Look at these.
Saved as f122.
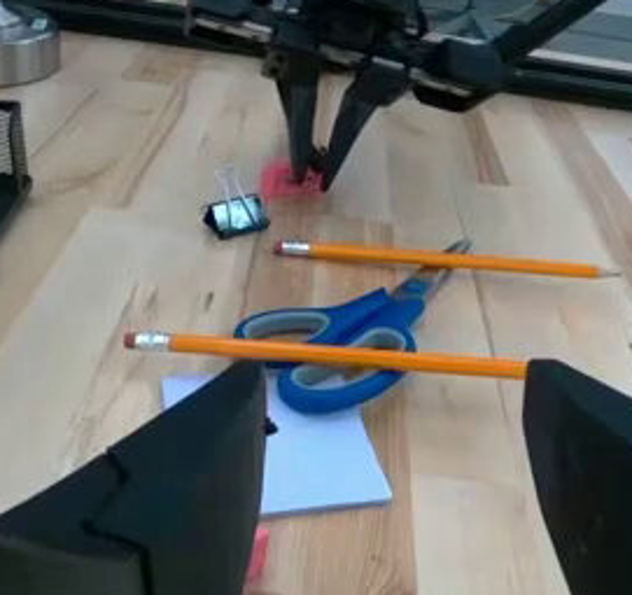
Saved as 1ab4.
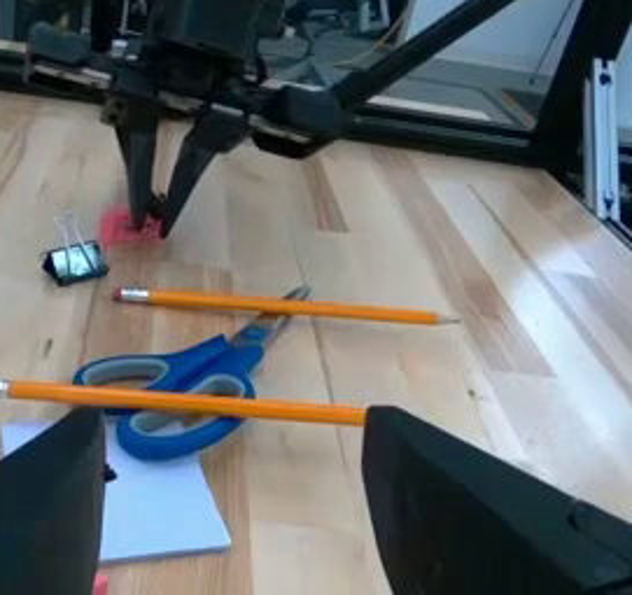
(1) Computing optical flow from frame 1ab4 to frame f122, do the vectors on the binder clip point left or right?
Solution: Right
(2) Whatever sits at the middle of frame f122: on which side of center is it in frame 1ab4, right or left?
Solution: Left
